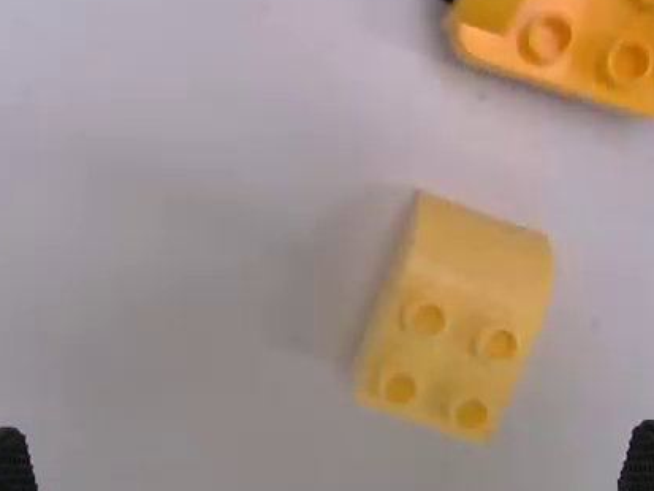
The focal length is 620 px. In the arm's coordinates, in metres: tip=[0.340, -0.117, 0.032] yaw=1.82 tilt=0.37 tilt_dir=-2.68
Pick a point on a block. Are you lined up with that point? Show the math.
Block: at (452, 320)
Going straight down, the gripper lands at: (351, 343)
Error right in the image ≈ 0.024 m
Error up in the image ≈ 0.012 m
Image right, in the arm's axes = (cos(yaw), sin(yaw)) = (cos(1.82), sin(1.82)) = (-0.247, 0.969)
Image up, in the arm's axes = (-sin(yaw), cos(yaw)) = (-0.969, -0.247)
Move = error right * image right + error up * image up = 0.024 * (-0.247, 0.969) + 0.012 * (-0.969, -0.247) = (-0.018, 0.020) m
Goal = tip + move = (0.340, -0.117) + (-0.018, 0.020) = (0.322, -0.097) m
Distance to move = sqrt((-0.018)^2 + 0.020^2) = 0.027 m
Lined up (within 0.02 m)? 0.027 >= 0.02, so no
